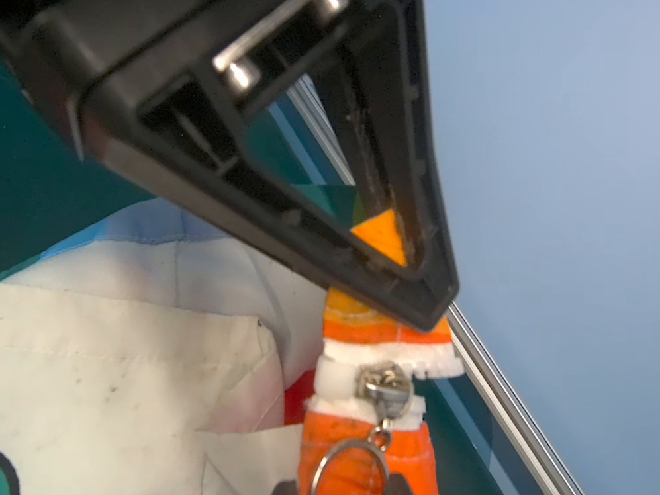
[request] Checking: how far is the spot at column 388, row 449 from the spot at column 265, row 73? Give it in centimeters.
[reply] 7.4 cm.
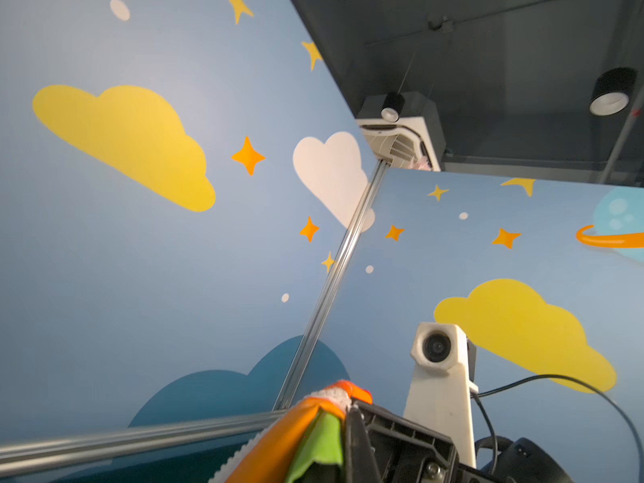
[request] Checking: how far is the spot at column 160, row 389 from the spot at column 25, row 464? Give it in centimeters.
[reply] 19.2 cm.
